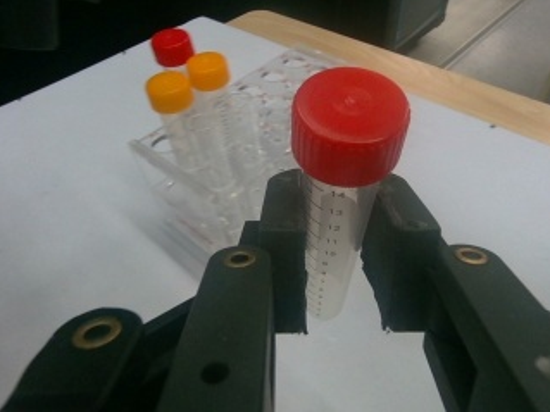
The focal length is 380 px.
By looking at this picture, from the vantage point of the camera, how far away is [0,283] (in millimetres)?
260

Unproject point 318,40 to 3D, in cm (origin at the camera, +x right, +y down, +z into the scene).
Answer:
(5.8, -22.1, 49.5)

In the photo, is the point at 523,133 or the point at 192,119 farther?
the point at 523,133

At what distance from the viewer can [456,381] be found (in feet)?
0.227

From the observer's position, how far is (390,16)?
1.349 meters

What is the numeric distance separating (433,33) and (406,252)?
2174mm

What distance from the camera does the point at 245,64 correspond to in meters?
0.427

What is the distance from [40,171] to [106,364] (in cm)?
33.0

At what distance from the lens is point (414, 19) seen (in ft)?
5.088

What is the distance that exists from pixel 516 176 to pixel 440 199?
7.0 cm

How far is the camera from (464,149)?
1.014 feet

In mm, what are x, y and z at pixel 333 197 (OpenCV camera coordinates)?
(11, -2, 67)

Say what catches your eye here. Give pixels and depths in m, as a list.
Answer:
- red-capped tube [340, 183]: 0.061 m

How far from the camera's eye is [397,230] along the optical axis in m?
0.072

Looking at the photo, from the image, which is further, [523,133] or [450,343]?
[523,133]

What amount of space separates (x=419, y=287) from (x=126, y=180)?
0.934ft

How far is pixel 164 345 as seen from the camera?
0.069 meters

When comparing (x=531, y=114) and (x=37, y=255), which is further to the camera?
(x=531, y=114)
